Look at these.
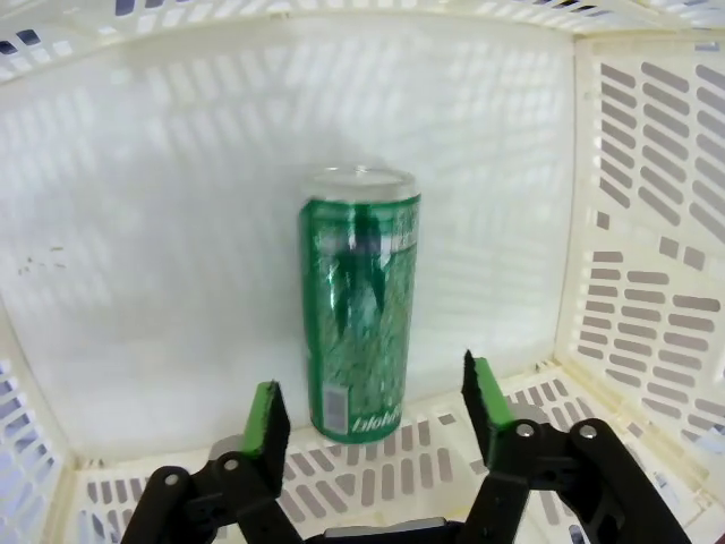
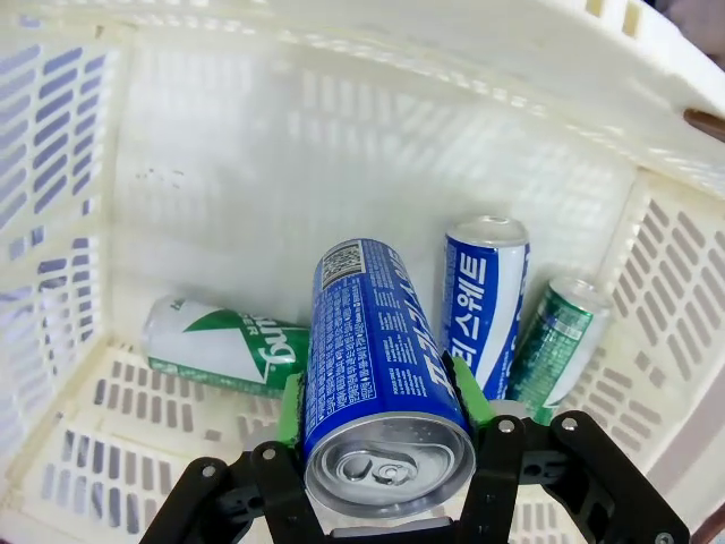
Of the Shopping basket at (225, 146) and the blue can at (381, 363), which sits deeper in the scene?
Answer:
The Shopping basket
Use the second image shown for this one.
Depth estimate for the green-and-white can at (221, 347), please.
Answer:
24.3 cm
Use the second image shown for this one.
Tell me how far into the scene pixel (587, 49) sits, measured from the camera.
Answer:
6.3 cm
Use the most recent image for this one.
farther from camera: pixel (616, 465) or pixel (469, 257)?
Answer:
Pixel (469, 257)
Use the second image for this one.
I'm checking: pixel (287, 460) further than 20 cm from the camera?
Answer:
No
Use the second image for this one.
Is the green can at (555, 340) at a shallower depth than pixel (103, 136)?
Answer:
No
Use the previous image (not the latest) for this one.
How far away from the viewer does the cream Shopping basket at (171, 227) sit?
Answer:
18.7 cm
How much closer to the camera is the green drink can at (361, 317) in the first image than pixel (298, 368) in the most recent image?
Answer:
6.5 cm
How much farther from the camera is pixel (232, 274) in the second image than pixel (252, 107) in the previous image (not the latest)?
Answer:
9.3 cm
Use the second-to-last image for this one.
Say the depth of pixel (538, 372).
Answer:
28.1 cm
